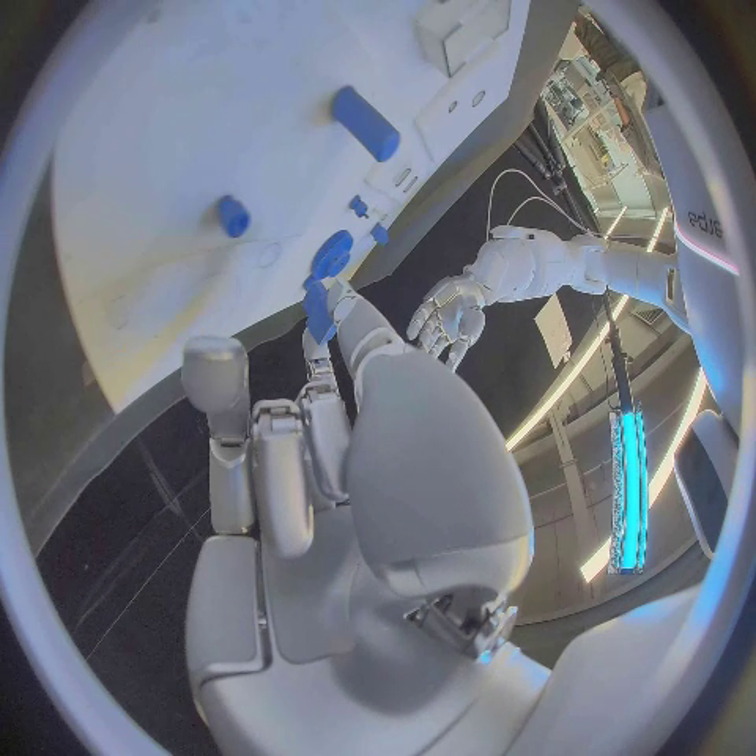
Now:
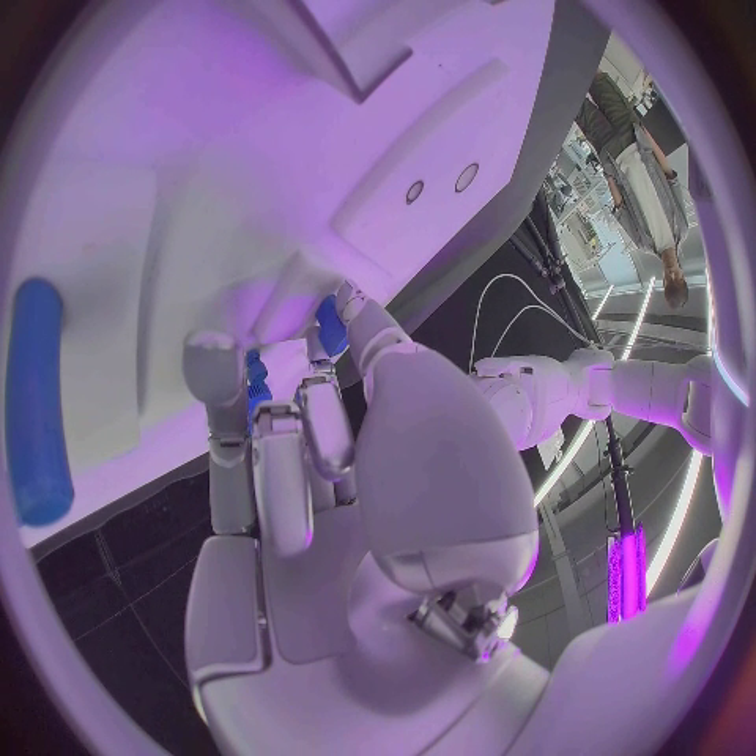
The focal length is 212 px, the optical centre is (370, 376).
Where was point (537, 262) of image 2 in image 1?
[541, 165]
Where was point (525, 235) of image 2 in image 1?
[530, 142]
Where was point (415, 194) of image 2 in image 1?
[451, 109]
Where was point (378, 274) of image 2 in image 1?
[425, 157]
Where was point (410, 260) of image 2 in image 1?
[442, 150]
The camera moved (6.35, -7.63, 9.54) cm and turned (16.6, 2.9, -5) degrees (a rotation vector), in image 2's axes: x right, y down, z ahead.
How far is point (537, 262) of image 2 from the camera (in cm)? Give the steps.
Same point in image 1: (541, 165)
Lens distortion: too large to triangulate
Depth ~ 49.6 cm
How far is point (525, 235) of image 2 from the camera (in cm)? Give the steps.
Same point in image 1: (530, 142)
Lens distortion: too large to triangulate
Depth ~ 52.2 cm
